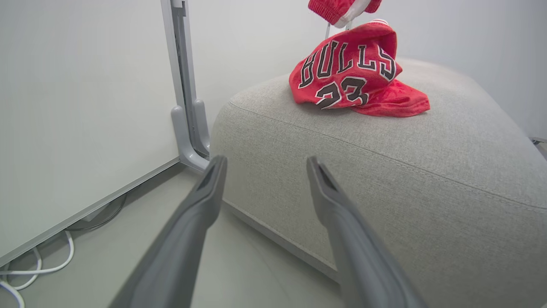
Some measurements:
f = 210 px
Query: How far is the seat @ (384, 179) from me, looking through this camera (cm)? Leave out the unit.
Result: 26.3
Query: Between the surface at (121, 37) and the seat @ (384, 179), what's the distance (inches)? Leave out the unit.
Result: 22.1
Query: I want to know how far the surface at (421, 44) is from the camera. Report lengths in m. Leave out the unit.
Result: 1.001
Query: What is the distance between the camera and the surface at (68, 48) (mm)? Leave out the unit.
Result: 362
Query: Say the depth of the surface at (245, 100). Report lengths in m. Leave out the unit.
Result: 0.402
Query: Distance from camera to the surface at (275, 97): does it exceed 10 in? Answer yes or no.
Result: yes
